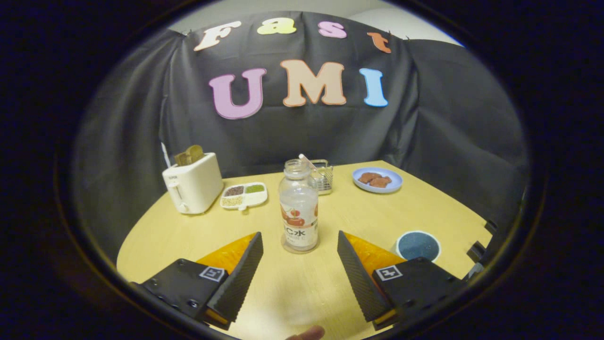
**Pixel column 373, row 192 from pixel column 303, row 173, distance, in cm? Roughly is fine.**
35 centimetres

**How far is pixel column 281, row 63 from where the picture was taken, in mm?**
535 millimetres

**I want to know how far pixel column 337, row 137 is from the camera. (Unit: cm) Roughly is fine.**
76 centimetres

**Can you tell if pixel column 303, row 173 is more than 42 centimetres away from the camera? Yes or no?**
No

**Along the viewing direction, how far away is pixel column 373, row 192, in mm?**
469 millimetres

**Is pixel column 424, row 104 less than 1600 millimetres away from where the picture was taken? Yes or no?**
Yes

